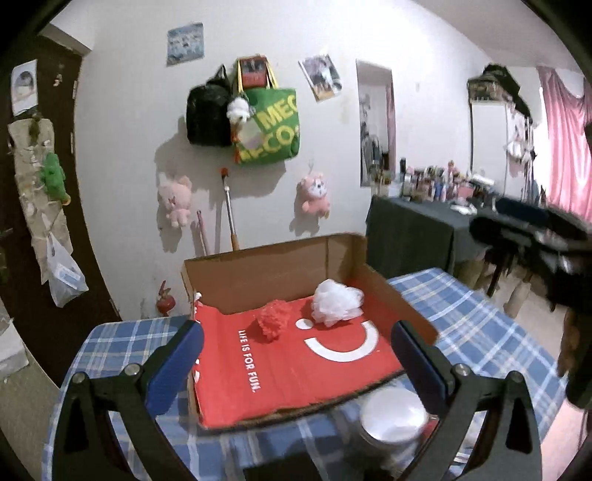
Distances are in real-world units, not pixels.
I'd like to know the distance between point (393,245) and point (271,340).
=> 1105 mm.
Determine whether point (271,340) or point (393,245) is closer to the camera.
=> Point (271,340).
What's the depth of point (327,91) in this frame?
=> 1060 mm.
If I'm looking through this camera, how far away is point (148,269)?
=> 1190 mm.
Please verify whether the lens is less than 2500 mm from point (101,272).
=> Yes.
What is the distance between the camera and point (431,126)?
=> 1319 mm.
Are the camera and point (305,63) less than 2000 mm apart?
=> Yes.
